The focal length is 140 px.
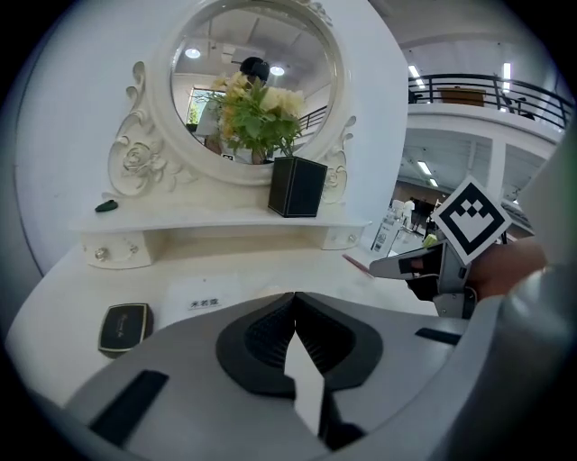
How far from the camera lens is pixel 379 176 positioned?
566mm

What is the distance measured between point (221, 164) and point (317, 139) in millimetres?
266

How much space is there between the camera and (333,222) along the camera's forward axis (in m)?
0.318

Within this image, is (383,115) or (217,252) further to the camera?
(383,115)

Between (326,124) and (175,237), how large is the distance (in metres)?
0.509

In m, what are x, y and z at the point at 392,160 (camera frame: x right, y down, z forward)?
(0.569, -0.378, 0.603)

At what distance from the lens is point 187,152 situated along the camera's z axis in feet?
0.707

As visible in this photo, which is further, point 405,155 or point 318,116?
point 405,155

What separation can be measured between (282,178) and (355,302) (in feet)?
0.872

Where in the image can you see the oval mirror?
[253, 82]

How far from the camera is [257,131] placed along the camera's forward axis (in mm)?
155

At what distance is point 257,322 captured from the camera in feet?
0.213

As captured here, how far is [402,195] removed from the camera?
13.663 feet

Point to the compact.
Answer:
(124, 327)

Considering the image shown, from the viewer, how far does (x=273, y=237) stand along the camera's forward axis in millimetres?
384

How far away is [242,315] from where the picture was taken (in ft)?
0.234

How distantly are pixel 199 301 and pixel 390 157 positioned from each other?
92.5 centimetres

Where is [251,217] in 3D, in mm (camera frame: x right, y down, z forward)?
(-70, -21, 245)

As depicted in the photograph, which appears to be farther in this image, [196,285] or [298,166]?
[298,166]
